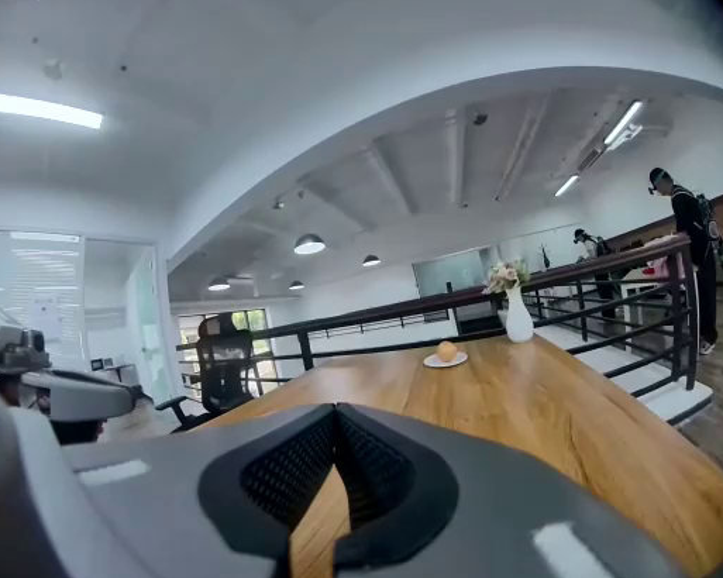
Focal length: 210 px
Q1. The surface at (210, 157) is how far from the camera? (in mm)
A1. 1991 millimetres

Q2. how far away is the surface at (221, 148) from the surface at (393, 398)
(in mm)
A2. 2915 millimetres

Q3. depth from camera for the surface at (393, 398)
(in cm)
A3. 54.7 centimetres

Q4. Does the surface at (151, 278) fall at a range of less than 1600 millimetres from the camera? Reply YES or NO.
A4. NO

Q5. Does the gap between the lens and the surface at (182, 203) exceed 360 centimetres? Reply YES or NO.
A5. NO

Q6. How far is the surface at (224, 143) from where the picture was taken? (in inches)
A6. 74.5 inches

